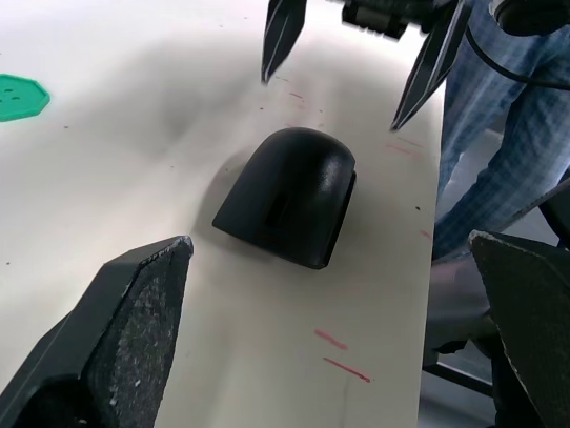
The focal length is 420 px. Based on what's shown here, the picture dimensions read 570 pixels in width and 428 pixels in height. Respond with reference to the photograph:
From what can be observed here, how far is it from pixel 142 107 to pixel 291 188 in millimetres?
138

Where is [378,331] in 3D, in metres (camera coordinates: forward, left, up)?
(0.198, -0.045, -0.056)

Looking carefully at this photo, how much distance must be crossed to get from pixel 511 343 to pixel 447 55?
0.468 feet

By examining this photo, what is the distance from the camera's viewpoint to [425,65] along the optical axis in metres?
0.18

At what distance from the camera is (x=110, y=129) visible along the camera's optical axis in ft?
0.86

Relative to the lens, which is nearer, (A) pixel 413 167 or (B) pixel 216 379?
(B) pixel 216 379

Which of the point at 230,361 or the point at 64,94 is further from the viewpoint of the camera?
the point at 64,94

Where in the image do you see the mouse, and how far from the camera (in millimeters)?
[290,195], 216 millimeters

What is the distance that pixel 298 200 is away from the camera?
0.22 metres

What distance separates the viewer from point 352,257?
231 millimetres

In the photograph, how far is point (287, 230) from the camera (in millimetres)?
205

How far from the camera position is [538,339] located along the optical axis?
0.249 feet

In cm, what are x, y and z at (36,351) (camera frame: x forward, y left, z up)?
(6.1, 3.6, -2.0)

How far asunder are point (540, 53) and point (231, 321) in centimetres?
82.8

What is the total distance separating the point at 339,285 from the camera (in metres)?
0.21

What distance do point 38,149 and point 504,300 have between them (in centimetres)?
24.2

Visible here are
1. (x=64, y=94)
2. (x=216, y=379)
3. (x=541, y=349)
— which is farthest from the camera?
(x=64, y=94)

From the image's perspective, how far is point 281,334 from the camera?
7.25 inches
